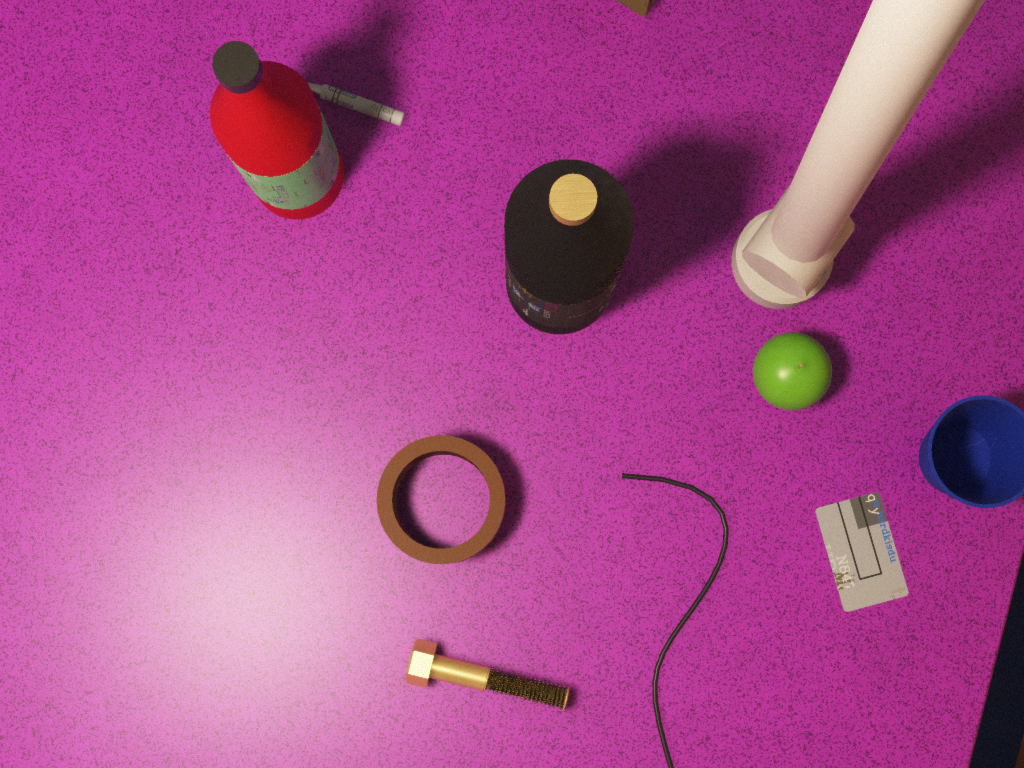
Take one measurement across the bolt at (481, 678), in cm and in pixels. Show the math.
True span: about 12.7 cm
Edge pixels: (409, 660), (566, 699)
Apparent span = sqrt((566 - 409)^2 + (699 - 660)^2) = 162 px
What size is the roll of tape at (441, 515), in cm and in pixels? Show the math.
True span: about 9.9 cm
Edge pixels: (441, 435), (441, 563)
Apparent span = 563 - 435 = 128 px
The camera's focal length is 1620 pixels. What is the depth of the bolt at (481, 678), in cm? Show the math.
Distance = focal length * true span / apparent span = 1620 * 12.7 / 162 = 127.0 cm
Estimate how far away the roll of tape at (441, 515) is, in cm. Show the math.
Distance = focal length * true span / apparent span = 1620 * 9.9 / 128 = 125.3 cm
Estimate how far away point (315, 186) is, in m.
1.253
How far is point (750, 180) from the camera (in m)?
1.335
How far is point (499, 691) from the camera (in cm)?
127.6
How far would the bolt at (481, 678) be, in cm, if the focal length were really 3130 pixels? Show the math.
Distance = focal length * true span / apparent span = 3130 * 12.7 / 162 = 245.4 cm
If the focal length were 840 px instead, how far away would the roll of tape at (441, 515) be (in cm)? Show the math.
Distance = focal length * true span / apparent span = 840 * 9.9 / 128 = 65.0 cm
